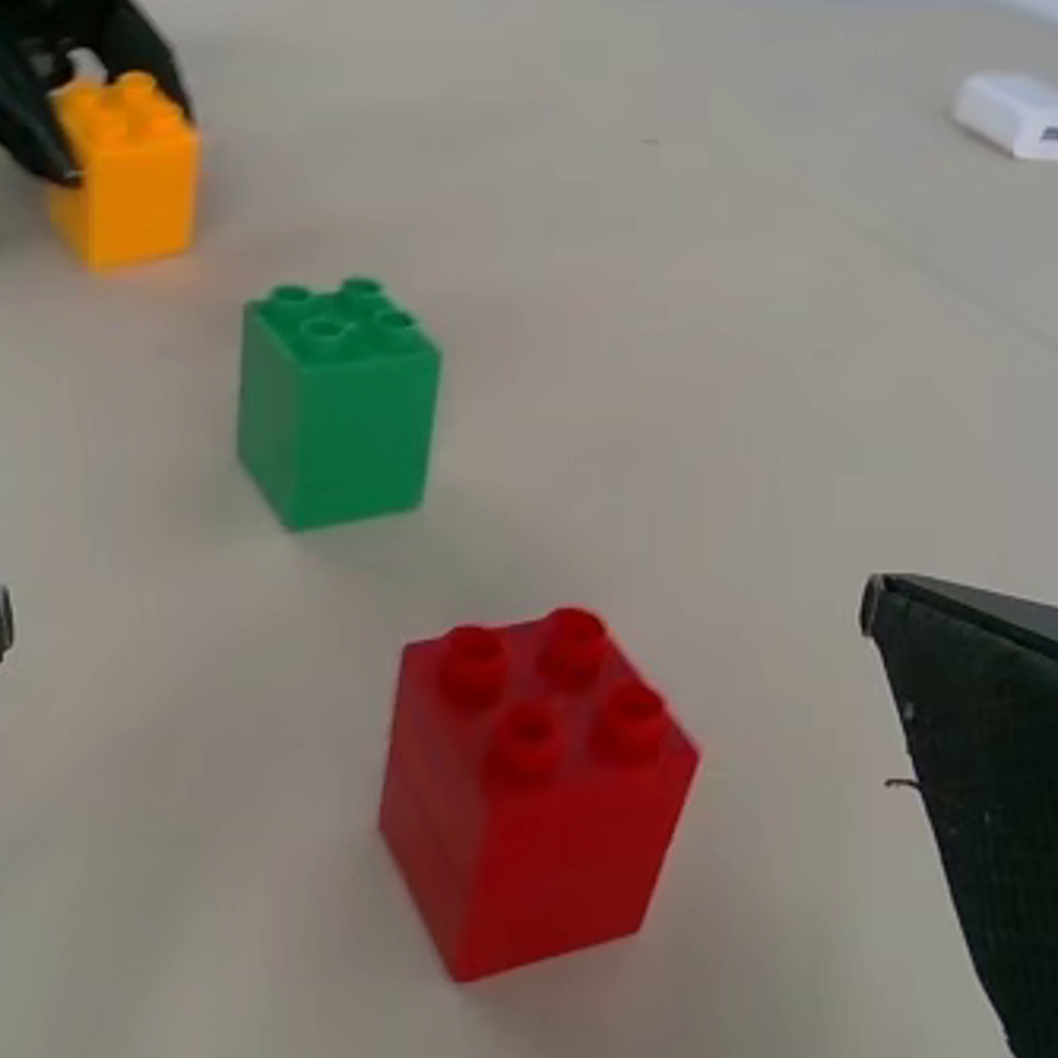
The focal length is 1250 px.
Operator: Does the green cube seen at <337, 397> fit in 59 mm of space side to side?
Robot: yep
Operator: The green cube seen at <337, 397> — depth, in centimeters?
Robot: 24.6 cm
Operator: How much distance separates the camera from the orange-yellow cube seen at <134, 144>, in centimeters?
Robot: 33.6 cm
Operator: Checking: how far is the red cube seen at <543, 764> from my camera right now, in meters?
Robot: 0.156 m
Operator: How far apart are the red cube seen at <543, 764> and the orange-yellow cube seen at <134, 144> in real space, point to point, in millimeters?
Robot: 239 mm
